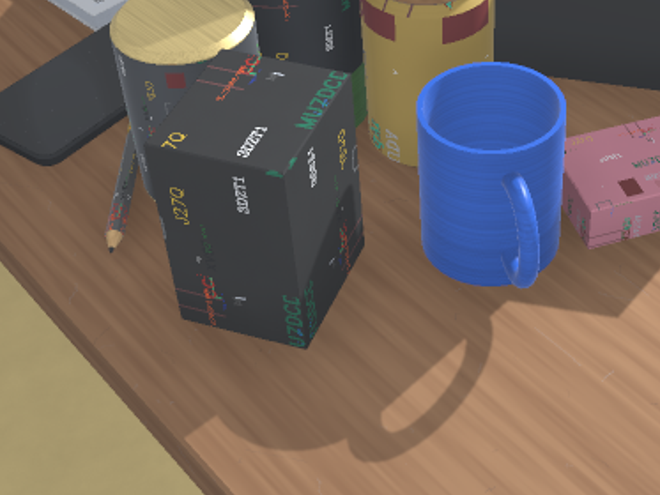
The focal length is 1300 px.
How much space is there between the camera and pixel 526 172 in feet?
2.045

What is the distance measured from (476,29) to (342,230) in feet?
0.427

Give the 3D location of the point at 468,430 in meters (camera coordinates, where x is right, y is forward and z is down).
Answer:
(0.064, 0.609, 0.085)

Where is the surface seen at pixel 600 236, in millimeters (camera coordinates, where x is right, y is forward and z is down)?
(143, 682, -6)

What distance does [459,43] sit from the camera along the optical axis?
68.1cm

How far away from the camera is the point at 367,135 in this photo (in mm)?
772

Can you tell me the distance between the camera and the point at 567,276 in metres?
0.675

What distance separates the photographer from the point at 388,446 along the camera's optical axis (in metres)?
0.607

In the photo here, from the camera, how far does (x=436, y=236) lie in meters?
0.670

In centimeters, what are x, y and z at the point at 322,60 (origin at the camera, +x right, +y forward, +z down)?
(-0.4, 72.9, -10.4)

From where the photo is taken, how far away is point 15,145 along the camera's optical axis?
2.548 feet

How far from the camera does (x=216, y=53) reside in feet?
2.161

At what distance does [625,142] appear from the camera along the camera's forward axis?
2.315ft
